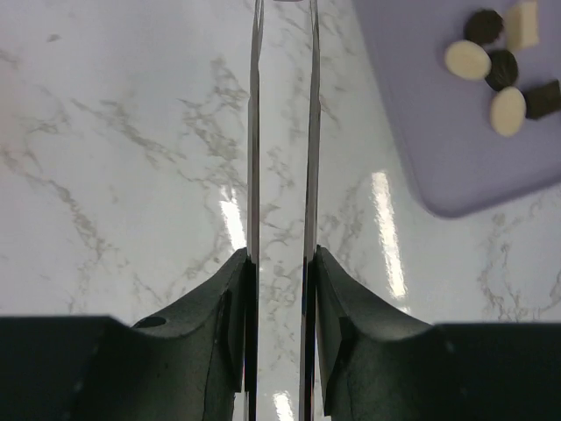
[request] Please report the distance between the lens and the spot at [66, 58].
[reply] 0.310 m
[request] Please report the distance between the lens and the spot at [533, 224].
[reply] 0.332 m
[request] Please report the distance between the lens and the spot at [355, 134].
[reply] 0.319 m
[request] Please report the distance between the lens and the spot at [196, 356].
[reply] 0.055 m
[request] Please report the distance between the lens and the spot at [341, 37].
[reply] 0.301 m
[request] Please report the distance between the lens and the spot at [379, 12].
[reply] 0.294 m
